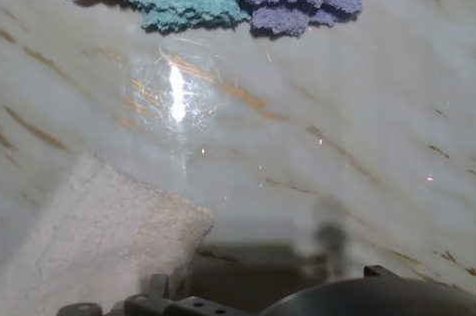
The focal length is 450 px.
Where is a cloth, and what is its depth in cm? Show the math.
Location: (176, 10)
Edges: (141, 11), (246, 11)
Span in pixels = 246 - 141 = 105 px
Real span ≈ 9.6 cm
Distance = focal length × real span / span in pixels = 450 × 9.6 / 105 = 41.1 cm
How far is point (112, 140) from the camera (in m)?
0.43
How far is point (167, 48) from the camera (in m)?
0.42
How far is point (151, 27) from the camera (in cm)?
42.4
